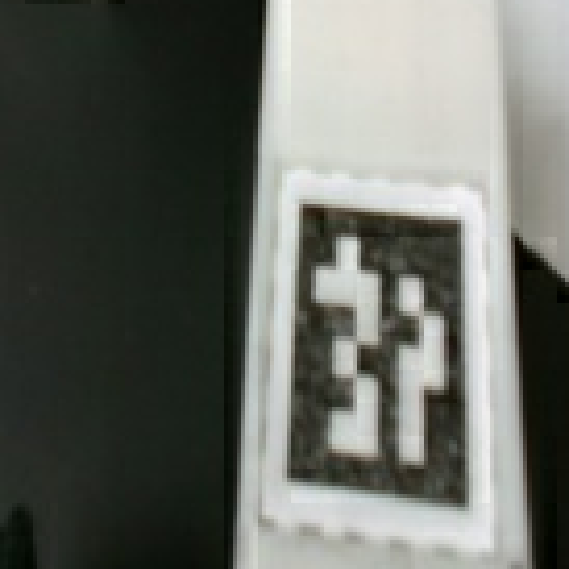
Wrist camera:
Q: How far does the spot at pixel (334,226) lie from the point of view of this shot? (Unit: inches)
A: 3.1
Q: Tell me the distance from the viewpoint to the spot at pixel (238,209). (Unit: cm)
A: 11.3
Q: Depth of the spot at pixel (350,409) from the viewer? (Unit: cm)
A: 7.3
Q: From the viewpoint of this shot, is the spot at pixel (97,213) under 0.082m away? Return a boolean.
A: False
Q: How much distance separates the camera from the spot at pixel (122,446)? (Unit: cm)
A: 10.3
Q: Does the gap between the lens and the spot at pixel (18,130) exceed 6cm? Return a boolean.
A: True
